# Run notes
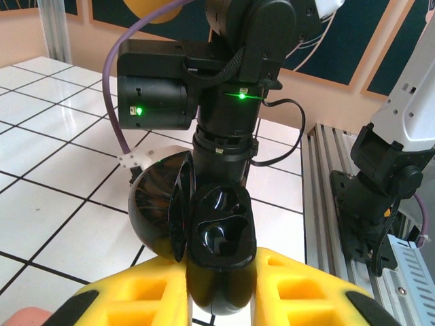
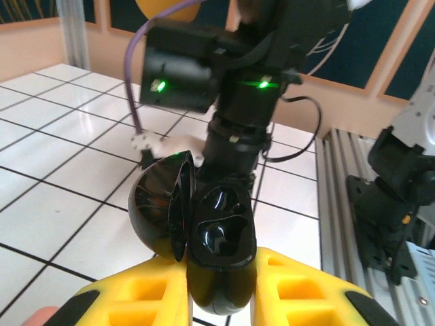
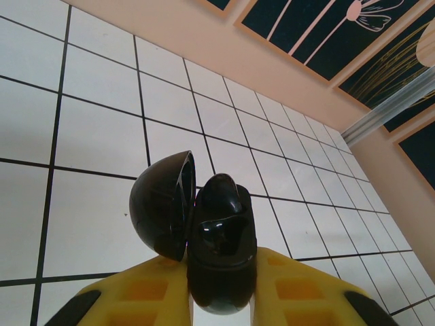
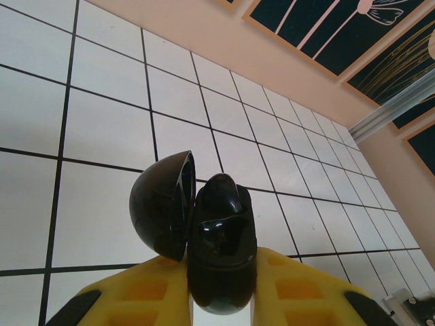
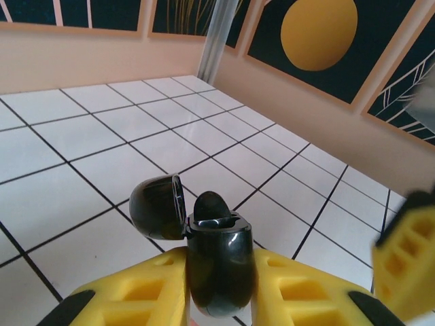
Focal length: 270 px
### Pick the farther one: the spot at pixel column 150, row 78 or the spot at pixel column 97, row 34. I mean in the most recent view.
The spot at pixel column 150, row 78

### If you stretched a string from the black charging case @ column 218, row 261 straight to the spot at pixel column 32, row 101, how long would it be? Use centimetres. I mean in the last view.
49.8 cm

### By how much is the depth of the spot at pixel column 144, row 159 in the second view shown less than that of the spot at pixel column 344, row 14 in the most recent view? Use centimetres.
31.8 cm

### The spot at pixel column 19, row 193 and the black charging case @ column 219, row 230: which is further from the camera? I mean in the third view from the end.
The spot at pixel column 19, row 193

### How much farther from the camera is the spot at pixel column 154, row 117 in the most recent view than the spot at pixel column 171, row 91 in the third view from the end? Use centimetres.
9.5 cm

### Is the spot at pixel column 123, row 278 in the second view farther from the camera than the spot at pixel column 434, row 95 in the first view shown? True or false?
False

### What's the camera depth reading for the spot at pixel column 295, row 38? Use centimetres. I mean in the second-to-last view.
54.9 cm

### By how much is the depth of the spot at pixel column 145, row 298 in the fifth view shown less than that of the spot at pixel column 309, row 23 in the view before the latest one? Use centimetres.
45.9 cm

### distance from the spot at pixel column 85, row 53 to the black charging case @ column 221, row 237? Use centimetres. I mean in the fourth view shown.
35.6 cm

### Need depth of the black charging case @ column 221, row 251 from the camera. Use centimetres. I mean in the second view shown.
7.8 cm

